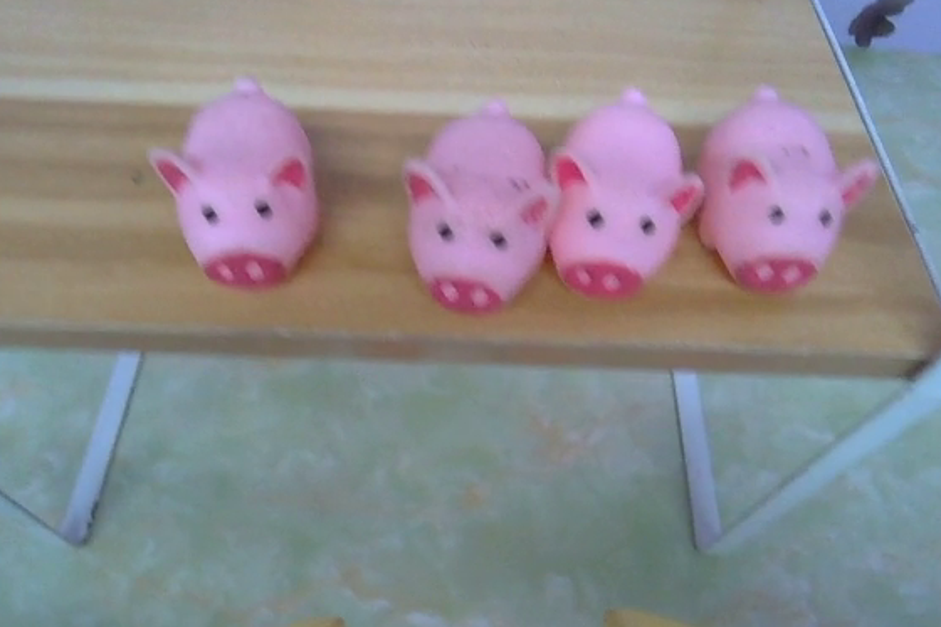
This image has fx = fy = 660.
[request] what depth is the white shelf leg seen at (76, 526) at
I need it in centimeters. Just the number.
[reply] 28.5
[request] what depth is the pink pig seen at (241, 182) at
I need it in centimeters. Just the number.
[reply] 13.9
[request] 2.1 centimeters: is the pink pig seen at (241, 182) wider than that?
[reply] Yes.
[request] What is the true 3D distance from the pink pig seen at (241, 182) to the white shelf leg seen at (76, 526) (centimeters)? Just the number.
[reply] 21.7
